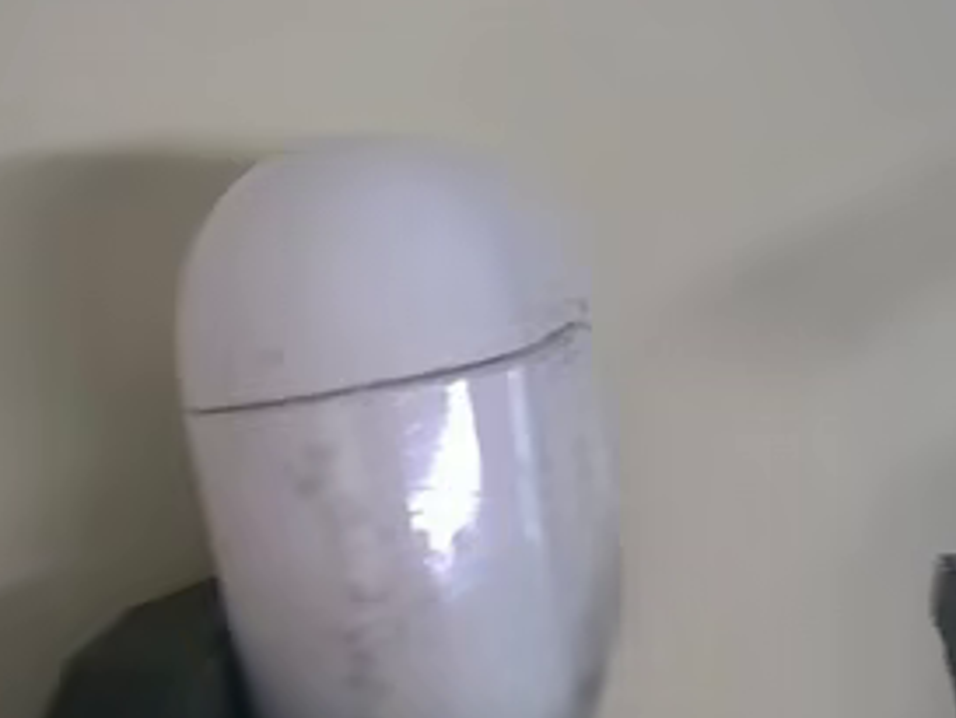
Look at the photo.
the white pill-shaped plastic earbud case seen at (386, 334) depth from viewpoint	8 centimetres
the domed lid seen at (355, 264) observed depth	8 centimetres
